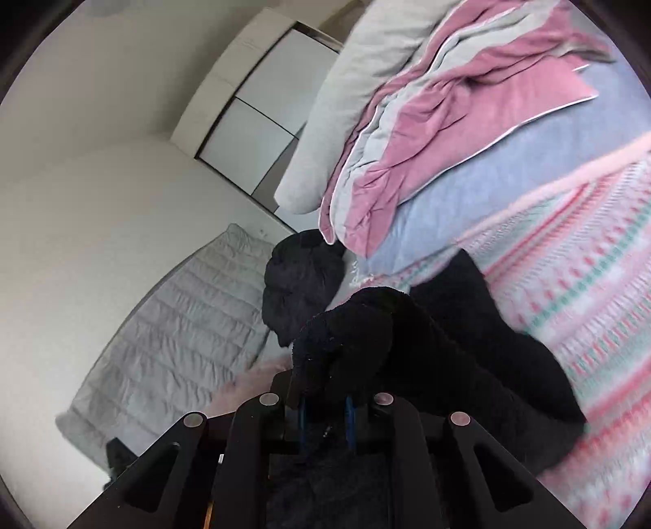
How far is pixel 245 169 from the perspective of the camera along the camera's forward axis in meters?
2.073

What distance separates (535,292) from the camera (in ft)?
0.901

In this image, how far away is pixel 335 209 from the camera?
617 millimetres

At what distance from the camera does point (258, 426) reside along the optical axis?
0.210 ft

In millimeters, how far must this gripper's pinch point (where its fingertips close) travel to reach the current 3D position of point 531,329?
304

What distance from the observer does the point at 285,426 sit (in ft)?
0.226

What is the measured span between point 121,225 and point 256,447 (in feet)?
5.365

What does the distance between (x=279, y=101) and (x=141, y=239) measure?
5.381 feet

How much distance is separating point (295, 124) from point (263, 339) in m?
1.816

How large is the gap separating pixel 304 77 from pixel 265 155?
2.719ft

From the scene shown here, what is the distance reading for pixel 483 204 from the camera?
398 mm

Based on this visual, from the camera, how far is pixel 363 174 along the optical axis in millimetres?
486

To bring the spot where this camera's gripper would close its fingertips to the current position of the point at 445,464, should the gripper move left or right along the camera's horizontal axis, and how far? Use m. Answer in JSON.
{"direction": "right", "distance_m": 0.034}

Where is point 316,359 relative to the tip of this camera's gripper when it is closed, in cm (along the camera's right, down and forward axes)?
(-0.5, -0.8, -3.9)

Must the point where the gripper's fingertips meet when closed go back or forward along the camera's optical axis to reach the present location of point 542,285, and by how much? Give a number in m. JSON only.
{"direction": "forward", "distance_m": 0.139}

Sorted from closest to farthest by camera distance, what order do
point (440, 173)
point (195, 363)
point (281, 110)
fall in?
1. point (440, 173)
2. point (195, 363)
3. point (281, 110)

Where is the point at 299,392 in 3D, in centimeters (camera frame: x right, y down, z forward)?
(-1.0, 3.8, 8.2)

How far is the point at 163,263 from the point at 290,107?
1.675m

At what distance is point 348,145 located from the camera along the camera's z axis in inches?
19.59

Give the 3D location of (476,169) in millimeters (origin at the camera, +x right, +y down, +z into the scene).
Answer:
(280, -214, 376)

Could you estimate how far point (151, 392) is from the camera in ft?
2.267

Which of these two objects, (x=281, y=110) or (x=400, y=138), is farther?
(x=281, y=110)

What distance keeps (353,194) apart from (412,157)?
0.529ft

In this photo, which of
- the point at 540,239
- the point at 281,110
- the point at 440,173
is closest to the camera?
the point at 540,239

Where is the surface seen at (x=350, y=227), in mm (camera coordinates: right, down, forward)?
(57, -132, 590)

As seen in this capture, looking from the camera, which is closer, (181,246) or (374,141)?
(374,141)
